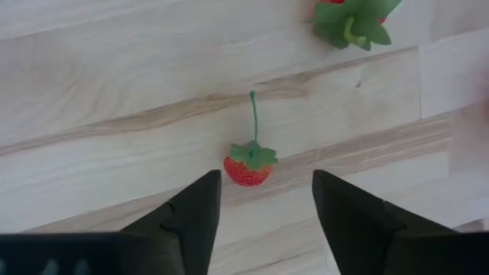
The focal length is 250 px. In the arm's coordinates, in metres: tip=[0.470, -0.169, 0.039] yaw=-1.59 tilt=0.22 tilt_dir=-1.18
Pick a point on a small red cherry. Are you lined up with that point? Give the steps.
Small red cherry: at (247, 168)
Going straight down, the gripper lands at: (257, 164)
Error right in the picture ≈ -0.005 m
Error up in the picture ≈ -0.002 m
Picture right, in the arm's axes = (cos(yaw), sin(yaw)) = (cos(-1.59), sin(-1.59)) = (-0.019, -1.000)
Picture up, in the arm's axes = (-sin(yaw), cos(yaw)) = (1.000, -0.019)
Move = error right × picture right + error up × picture up = -0.005 × (-0.019, -1.000) + (-0.002) × (1.000, -0.019) = (-0.002, 0.005) m
Target = tip + move = (0.470, -0.169) + (-0.002, 0.005) = (0.468, -0.164) m
Distance to move = √((-0.002)² + 0.005²) = 0.005 m
Lined up (within 0.02 m)? 0.005 < 0.02, so yes
